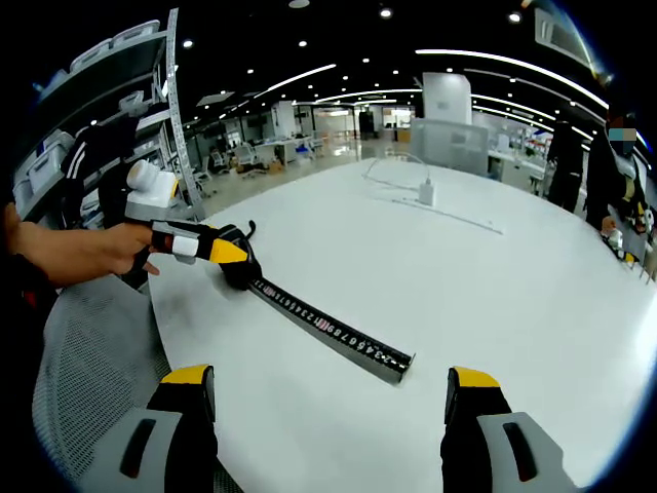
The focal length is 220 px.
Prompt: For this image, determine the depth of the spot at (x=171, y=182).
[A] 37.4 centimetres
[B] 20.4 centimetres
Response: [B]

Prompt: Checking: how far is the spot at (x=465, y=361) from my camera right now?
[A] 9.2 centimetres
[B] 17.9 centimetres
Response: [B]

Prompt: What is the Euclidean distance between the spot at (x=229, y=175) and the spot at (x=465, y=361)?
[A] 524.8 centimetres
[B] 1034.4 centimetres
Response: [A]

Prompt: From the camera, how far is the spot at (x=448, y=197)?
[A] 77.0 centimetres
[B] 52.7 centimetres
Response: [B]

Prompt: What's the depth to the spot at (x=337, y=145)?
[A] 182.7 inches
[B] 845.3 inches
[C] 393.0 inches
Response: [A]

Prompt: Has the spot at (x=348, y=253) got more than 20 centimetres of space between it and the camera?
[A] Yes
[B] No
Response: [A]

